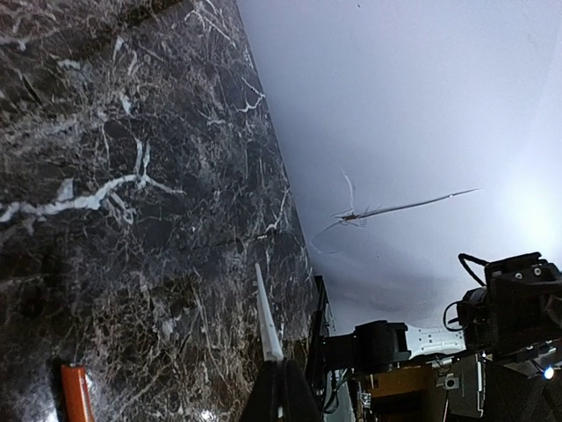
the surface at [58, 103] depth from viewpoint ... 4.4 in
distance to the surface at [428, 64] minus distance to the surface at [199, 381] ... 12.9 in
camera-to-surface at [134, 90] distance ... 6.8 in
distance between the surface at [134, 90] and the surface at [199, 381] ... 7.7 in
3D dist the surface at [324, 126] to the surface at [321, 85] ... 3.3 in
